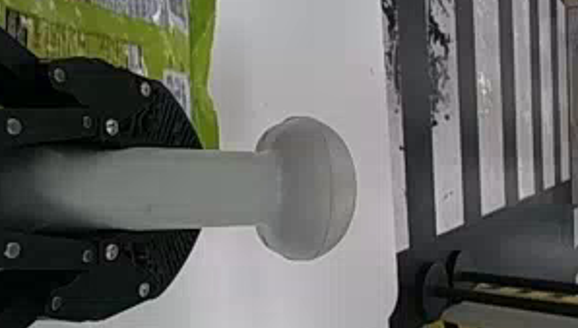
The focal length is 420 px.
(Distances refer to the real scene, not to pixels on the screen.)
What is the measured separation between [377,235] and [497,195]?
2.974 metres

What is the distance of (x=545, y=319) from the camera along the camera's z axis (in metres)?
2.087

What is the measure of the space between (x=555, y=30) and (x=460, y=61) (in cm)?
303.3

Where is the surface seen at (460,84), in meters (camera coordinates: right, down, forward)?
(1.098, -0.510, 2.627)

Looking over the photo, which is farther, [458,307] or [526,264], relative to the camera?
[526,264]

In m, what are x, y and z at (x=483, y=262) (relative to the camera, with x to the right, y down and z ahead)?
(1.391, 0.706, 2.854)

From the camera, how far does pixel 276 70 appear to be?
41.0 centimetres

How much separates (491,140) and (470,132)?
0.445 meters

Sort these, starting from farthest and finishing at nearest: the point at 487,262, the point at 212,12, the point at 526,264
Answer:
the point at 526,264 > the point at 487,262 > the point at 212,12

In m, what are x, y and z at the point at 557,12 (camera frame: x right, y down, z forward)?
(3.224, -1.825, 4.843)

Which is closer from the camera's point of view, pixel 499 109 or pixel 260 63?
pixel 260 63

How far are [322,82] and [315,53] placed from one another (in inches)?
1.22

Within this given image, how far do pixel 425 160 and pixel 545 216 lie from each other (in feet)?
9.420

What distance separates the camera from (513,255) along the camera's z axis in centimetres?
336.7

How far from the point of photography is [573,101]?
534.2 centimetres

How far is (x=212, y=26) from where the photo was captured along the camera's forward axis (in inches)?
13.08

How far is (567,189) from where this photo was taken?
16.789 ft

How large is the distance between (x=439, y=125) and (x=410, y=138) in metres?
0.359

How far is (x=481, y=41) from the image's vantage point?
9.566ft

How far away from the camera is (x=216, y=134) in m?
0.293

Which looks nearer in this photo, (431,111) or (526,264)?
(431,111)

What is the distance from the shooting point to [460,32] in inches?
104.12

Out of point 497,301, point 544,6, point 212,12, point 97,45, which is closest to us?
point 97,45
